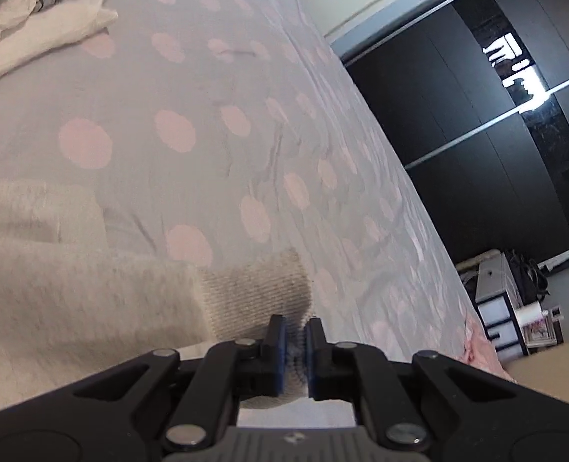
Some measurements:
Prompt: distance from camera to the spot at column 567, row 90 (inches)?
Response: Close to 61.5 in.

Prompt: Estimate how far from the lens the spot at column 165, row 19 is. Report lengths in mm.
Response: 581 mm, roughly.

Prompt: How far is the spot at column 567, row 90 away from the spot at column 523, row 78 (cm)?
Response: Looks like 27.8 cm.

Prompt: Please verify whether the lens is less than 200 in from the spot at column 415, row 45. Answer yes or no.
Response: yes

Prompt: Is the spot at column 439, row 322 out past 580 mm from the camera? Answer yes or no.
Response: yes

